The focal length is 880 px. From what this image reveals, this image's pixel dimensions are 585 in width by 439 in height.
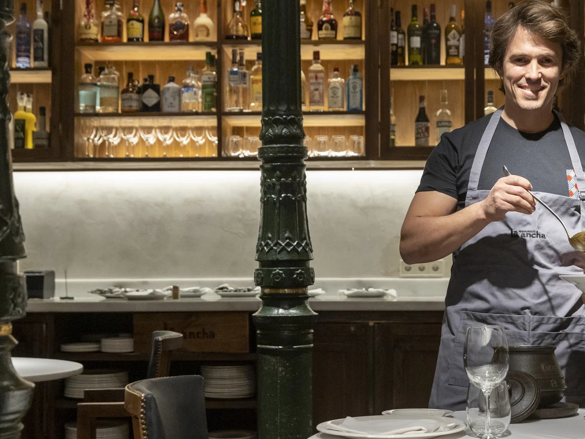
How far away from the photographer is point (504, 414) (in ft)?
4.80

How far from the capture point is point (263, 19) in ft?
7.76

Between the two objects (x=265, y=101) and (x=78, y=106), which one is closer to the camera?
(x=265, y=101)

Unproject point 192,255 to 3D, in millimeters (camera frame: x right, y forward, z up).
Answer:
(-543, 4847, -196)

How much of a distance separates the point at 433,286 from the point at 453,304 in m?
2.42

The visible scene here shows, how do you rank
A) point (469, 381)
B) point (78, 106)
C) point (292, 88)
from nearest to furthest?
point (469, 381) → point (292, 88) → point (78, 106)

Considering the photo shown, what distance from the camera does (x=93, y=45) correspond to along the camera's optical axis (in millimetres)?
4598

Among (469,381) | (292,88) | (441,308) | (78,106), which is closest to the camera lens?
(469,381)

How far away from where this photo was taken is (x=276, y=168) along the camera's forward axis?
235 cm

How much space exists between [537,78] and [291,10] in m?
0.68

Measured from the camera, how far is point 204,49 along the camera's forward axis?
4.64 metres

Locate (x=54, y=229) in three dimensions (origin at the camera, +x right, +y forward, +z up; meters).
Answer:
(-1.30, 4.91, -0.06)

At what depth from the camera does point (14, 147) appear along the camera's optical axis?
4.62 m

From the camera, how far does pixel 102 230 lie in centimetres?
488

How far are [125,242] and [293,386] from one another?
2.73 metres

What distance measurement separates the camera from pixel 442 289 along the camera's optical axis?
15.0 ft

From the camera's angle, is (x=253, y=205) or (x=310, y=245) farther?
(x=253, y=205)

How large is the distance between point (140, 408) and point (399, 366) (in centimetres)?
243

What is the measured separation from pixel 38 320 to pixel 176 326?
0.63 m

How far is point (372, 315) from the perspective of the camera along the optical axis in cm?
392

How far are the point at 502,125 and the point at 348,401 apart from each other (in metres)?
2.00

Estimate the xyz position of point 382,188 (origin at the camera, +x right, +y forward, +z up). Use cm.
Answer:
(48, 472, 16)

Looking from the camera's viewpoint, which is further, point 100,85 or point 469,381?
point 100,85
